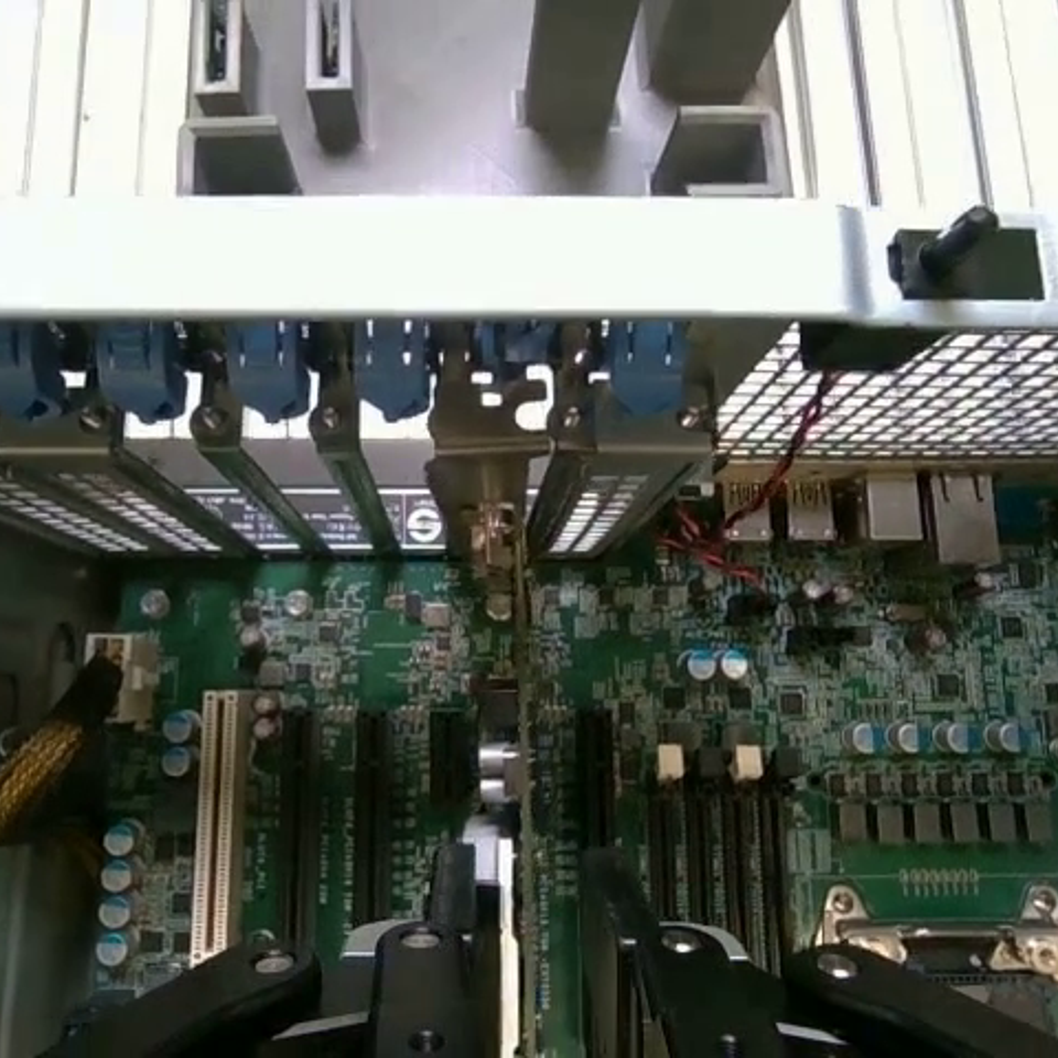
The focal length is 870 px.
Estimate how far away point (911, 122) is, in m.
0.310
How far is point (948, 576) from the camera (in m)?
0.251
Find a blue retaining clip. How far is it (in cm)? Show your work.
Pixel: (267, 364)
Edges: (230, 373), (307, 369)
Apparent size = √((307 − 230)² + (373 − 369)²) = 77 px
Actual size ≈ 1.2 cm
Distance from the camera = focal length × actual size ÷ apparent size = 870 × 1.2 ÷ 77 = 13.6 cm
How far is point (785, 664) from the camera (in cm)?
24.8
